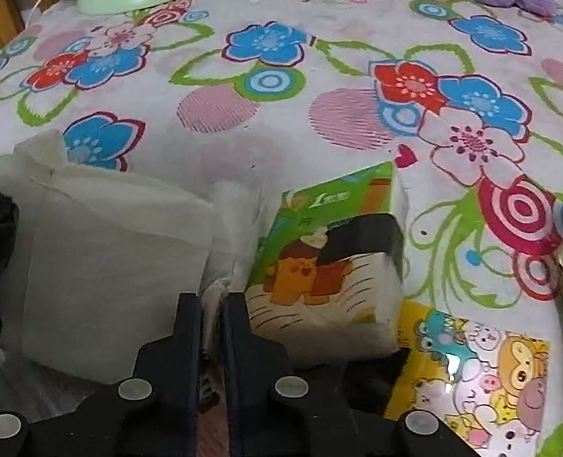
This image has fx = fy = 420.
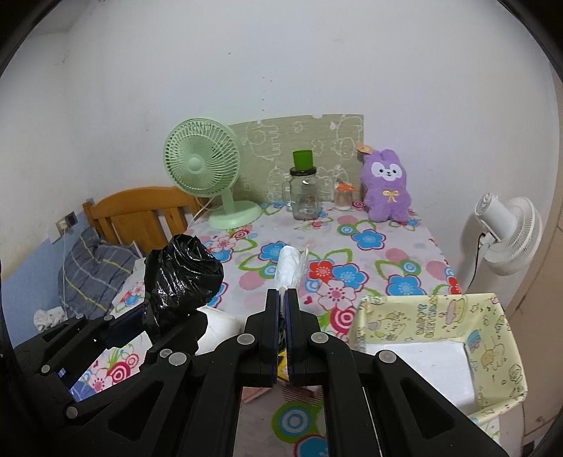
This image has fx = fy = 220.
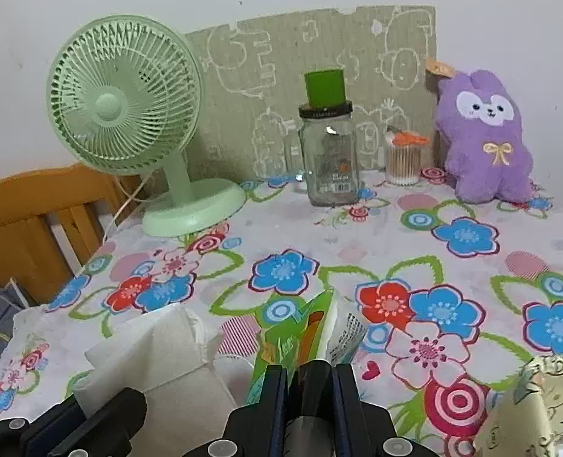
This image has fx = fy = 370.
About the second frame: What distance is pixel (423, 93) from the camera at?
roughly 16.9 in
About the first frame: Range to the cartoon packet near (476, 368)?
roughly 4.8 in
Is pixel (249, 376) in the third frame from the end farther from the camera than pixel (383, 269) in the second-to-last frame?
nope
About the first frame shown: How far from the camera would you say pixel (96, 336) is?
roughly 4.8 in
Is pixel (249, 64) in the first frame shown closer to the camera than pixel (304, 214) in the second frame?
yep
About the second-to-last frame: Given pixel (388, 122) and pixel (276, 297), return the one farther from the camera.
pixel (388, 122)
